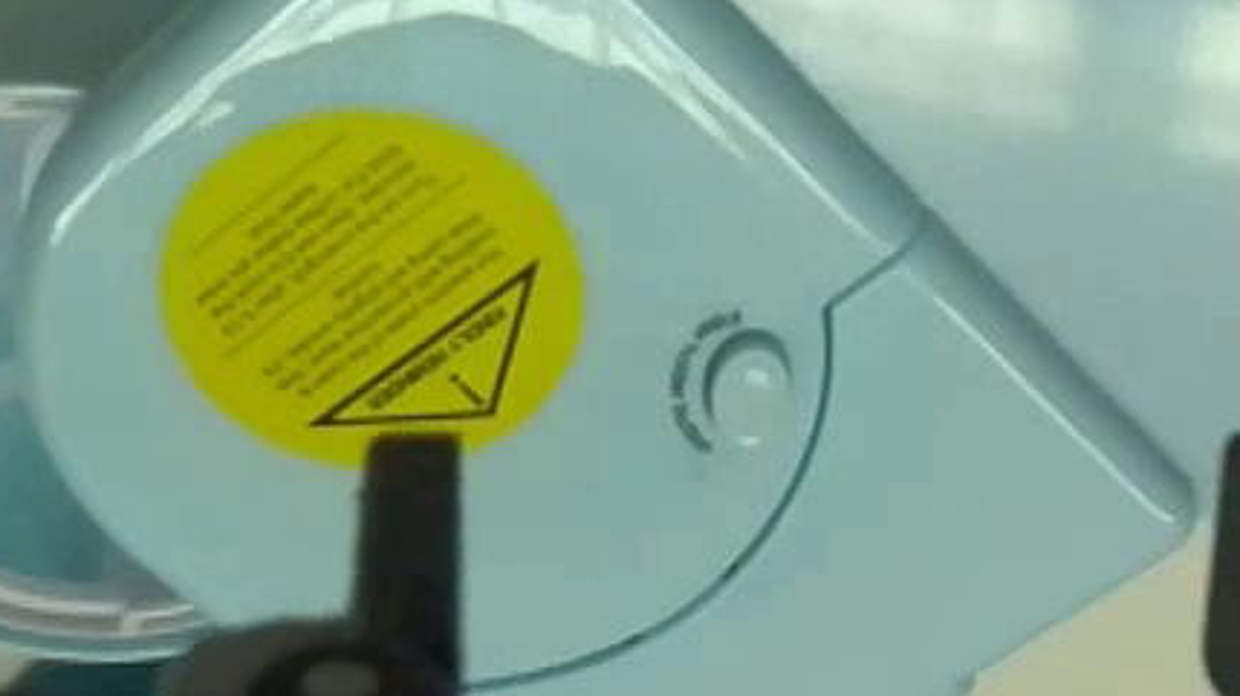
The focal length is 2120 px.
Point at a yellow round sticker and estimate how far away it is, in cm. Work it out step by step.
Location: (368, 284)
Edge pixels: (167, 313), (576, 254)
Size in the image = sqrt((576 - 167)^2 + (313 - 254)^2) = 413 px
True size ≈ 6.4 cm
Distance = focal length * true size / size in the image = 2120 * 6.4 / 413 = 32.9 cm
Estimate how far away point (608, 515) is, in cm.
34.8
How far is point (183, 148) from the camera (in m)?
0.314
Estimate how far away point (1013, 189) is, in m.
0.320
